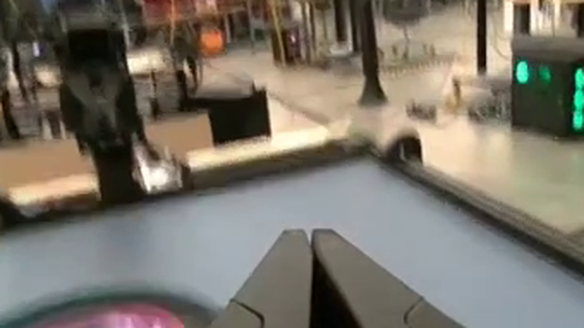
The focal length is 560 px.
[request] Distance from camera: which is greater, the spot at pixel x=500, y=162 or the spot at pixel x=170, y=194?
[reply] spot at pixel x=500, y=162
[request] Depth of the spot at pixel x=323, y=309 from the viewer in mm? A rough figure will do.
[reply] 88
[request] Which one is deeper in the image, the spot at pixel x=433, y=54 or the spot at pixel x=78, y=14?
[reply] spot at pixel x=433, y=54
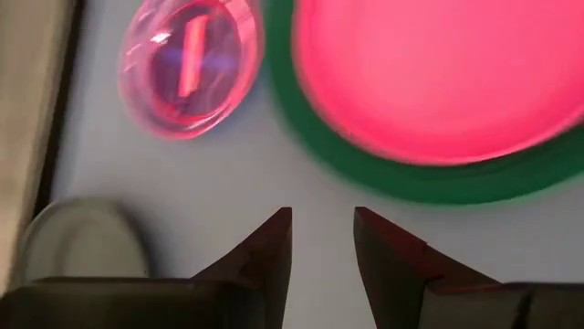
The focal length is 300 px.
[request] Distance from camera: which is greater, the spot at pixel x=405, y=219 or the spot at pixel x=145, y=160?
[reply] spot at pixel x=145, y=160
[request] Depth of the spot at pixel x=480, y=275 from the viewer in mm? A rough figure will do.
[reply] 61
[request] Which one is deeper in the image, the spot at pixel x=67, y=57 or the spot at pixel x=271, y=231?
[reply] spot at pixel x=67, y=57
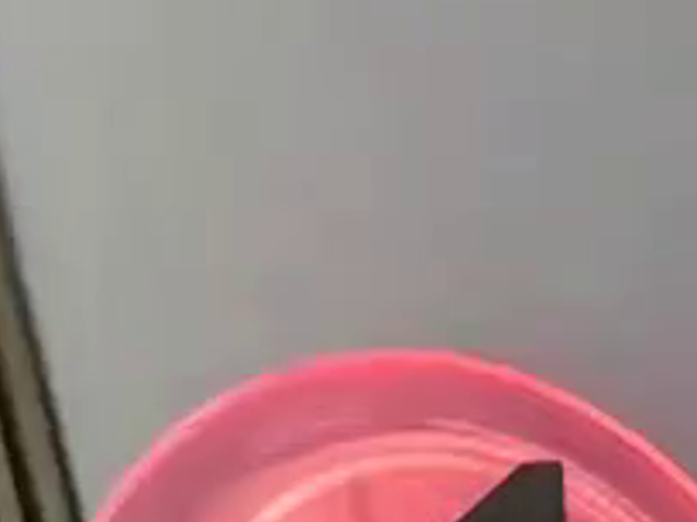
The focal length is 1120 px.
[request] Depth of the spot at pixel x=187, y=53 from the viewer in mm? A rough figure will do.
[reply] 228
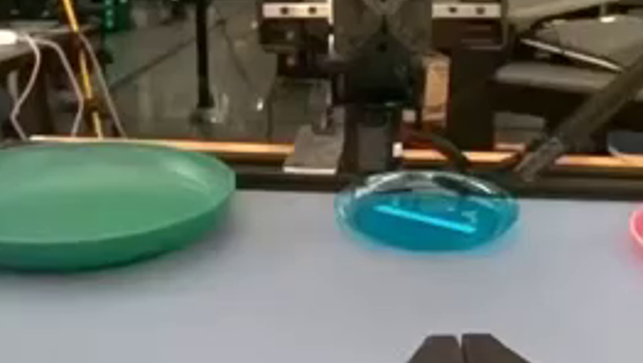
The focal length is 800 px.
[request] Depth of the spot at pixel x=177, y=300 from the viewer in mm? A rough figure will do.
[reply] 533
